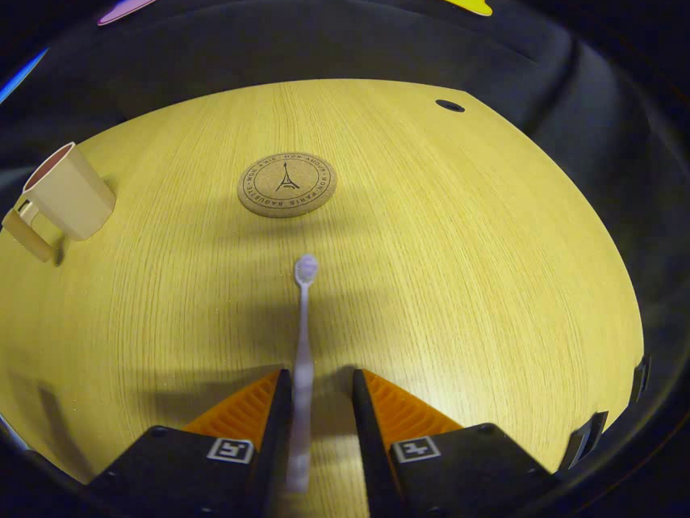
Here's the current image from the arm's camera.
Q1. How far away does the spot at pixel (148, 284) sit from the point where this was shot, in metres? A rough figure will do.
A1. about 0.16 metres

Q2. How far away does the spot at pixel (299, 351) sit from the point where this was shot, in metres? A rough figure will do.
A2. about 0.15 metres

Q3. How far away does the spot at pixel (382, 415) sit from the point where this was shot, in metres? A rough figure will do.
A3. about 0.09 metres

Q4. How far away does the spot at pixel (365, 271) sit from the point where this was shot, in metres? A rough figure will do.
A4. about 0.18 metres

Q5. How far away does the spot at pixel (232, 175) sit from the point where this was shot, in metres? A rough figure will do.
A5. about 0.23 metres

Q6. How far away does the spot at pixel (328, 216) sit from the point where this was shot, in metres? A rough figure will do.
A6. about 0.21 metres

